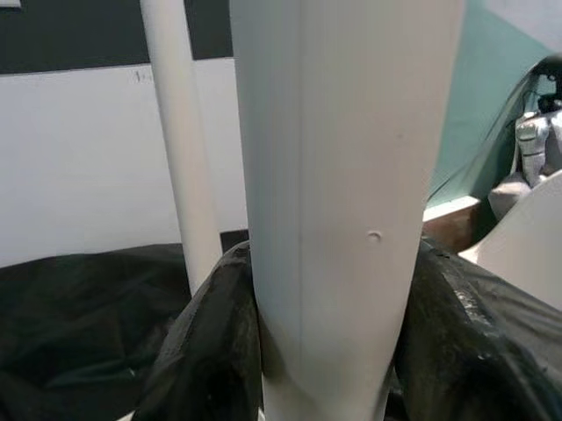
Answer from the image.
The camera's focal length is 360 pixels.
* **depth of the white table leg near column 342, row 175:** 6 cm
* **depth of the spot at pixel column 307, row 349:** 7 cm
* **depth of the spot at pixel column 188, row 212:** 33 cm
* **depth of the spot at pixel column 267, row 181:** 6 cm
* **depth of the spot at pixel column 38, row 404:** 39 cm
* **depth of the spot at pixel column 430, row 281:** 7 cm
